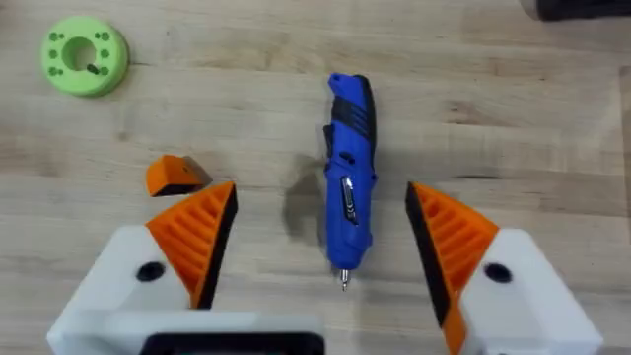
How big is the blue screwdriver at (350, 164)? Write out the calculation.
Actual size ≈ 22.6 cm
Opposite edges: (350, 75), (350, 281)
Size in the image = 281 - 75 = 206 px
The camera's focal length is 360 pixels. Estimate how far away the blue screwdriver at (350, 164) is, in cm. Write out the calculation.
Distance = focal length · actual size / size in the image = 360 · 22.6 / 206 = 39.5 cm
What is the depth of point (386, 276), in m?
0.41
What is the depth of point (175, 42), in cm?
41.4
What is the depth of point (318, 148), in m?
0.41
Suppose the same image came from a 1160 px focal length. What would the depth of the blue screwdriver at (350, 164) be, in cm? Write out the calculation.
Distance = focal length · actual size / size in the image = 1160 · 22.6 / 206 = 127.3 cm
